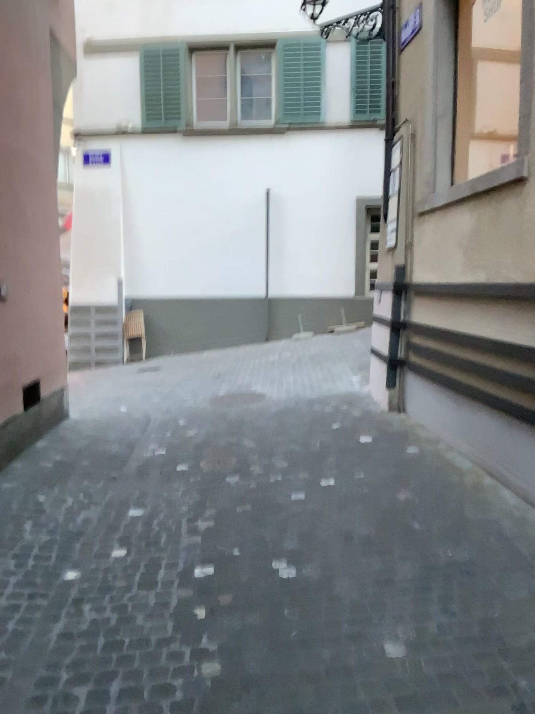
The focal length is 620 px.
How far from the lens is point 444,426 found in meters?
4.95

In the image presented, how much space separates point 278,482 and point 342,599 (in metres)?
1.71

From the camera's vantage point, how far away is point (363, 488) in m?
4.28

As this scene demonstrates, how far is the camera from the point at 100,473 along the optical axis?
4.83 meters

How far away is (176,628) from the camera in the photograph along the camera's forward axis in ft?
8.81

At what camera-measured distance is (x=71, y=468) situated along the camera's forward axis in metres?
4.98

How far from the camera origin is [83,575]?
126 inches

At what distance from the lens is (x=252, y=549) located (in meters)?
3.43

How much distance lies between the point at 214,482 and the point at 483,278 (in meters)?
2.37

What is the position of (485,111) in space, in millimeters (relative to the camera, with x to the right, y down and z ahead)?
(1412, -1586, 4023)

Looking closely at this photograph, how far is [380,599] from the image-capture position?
9.25 feet

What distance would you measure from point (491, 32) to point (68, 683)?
164 inches

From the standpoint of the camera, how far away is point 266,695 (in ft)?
7.29

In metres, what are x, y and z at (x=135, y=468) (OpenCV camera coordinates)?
(-1.05, 0.88, 4.97)

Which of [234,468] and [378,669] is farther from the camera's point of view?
[234,468]

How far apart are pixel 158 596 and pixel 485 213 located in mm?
3079

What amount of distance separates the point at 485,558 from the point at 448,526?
1.35 ft

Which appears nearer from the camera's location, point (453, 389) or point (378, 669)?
point (378, 669)

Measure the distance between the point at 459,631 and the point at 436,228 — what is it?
3286 mm

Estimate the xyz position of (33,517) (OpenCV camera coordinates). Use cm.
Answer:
(-148, 102, 397)
